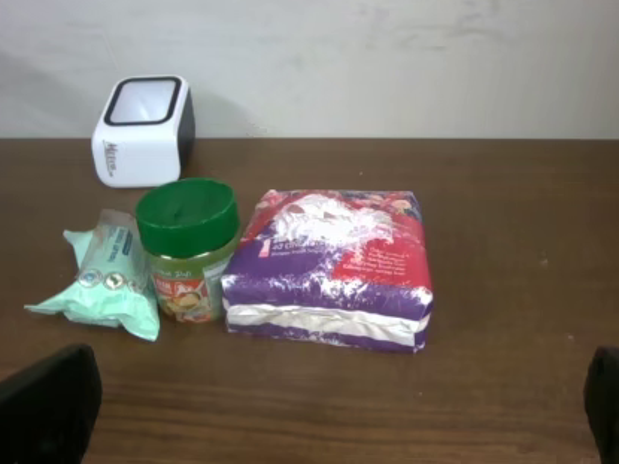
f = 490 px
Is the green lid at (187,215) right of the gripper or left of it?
left
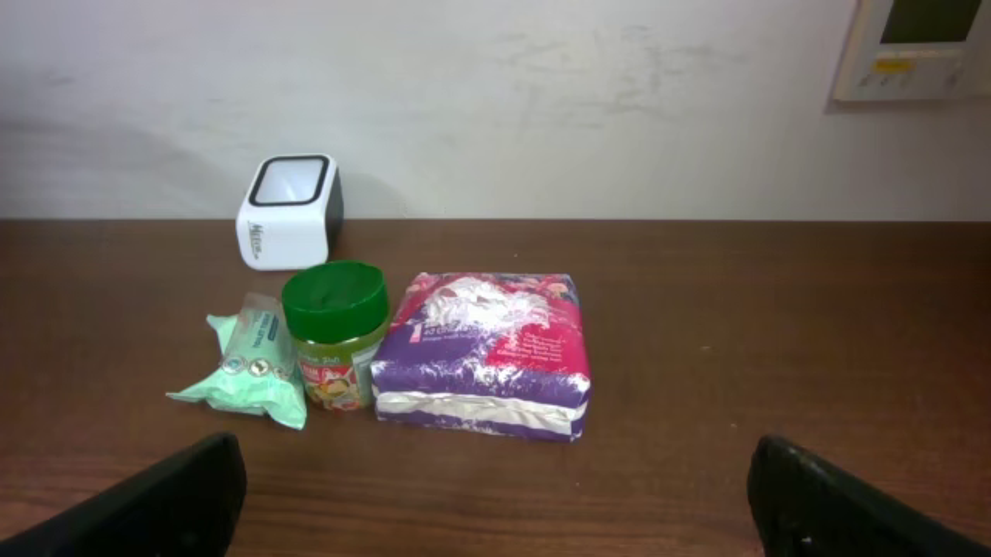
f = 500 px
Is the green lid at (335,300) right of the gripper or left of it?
left
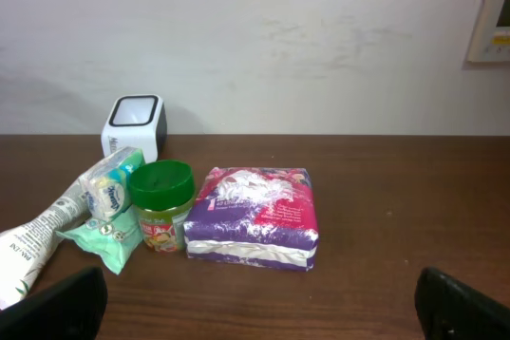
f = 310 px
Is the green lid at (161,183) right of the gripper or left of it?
left
